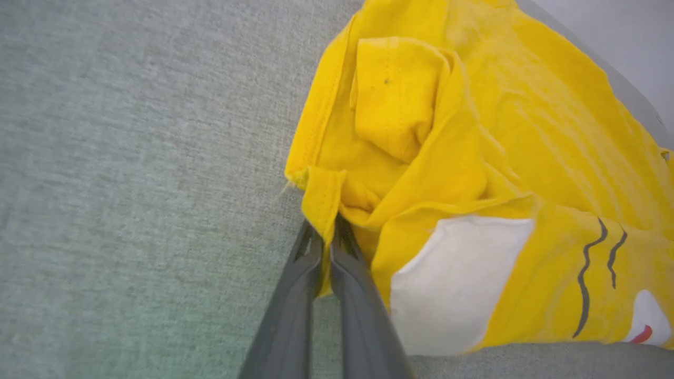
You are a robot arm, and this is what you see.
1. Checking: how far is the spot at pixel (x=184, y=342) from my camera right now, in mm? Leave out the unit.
85
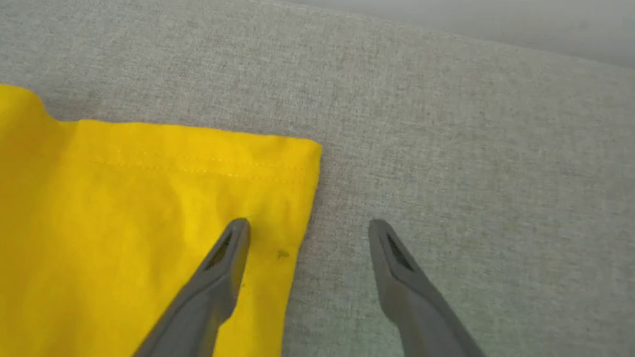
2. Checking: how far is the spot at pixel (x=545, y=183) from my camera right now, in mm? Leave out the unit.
136
